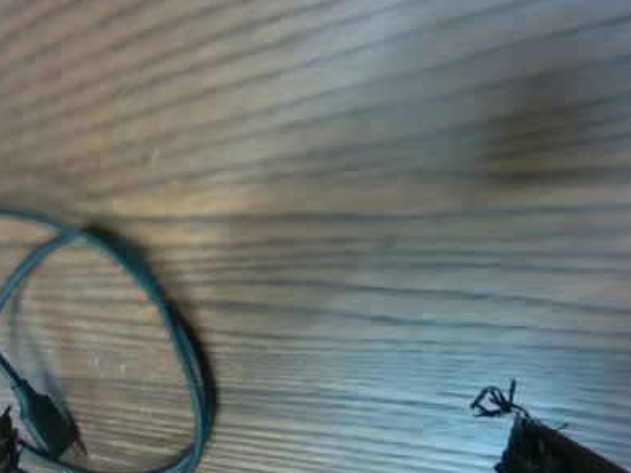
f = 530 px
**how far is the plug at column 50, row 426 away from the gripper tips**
161 mm.

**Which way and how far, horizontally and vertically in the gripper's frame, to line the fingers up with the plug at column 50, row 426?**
Left by 91 mm / down by 89 mm.

